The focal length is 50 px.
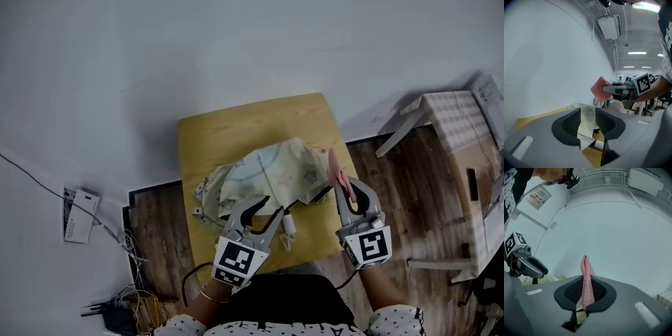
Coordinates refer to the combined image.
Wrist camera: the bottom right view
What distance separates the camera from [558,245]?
72.6cm

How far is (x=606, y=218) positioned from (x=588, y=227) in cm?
27.6

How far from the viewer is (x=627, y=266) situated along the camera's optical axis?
39.4 centimetres

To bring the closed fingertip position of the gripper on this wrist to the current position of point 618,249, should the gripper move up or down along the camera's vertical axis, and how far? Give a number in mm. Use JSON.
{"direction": "up", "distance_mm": 77}

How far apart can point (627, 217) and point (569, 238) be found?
2.909 feet

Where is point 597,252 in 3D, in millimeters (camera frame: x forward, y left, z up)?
(524, -97, -9)

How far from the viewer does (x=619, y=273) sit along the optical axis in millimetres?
405

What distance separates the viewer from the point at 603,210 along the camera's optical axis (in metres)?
0.63

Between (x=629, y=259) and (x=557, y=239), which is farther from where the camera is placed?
(x=557, y=239)

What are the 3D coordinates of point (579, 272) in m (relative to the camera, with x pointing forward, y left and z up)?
(0.535, 0.098, -0.238)

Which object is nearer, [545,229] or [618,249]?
[618,249]

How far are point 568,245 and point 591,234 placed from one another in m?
0.35

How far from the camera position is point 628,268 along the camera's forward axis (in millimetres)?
387

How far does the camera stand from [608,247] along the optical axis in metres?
0.50

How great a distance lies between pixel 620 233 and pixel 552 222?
4.141 ft

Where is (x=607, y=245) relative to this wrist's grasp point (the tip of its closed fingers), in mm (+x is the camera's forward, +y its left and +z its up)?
(395, -222, 114)

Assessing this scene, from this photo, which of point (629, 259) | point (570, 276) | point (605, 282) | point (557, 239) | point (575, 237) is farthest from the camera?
point (557, 239)

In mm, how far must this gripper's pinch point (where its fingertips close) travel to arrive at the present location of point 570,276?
557

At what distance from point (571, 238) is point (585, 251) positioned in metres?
0.30

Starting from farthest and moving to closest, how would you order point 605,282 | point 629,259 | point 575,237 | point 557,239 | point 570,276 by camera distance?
point 557,239
point 575,237
point 570,276
point 629,259
point 605,282

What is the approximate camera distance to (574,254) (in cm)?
60.8

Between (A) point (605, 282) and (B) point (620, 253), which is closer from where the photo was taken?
(A) point (605, 282)

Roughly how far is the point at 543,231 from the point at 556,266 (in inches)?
33.26

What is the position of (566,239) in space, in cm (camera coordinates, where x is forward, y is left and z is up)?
(70.4, 32.8, 18.8)

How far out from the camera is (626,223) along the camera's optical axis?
48.1 cm

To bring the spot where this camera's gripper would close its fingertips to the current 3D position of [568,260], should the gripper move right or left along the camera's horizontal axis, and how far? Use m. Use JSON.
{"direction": "left", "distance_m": 0.250}

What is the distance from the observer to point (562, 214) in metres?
0.95
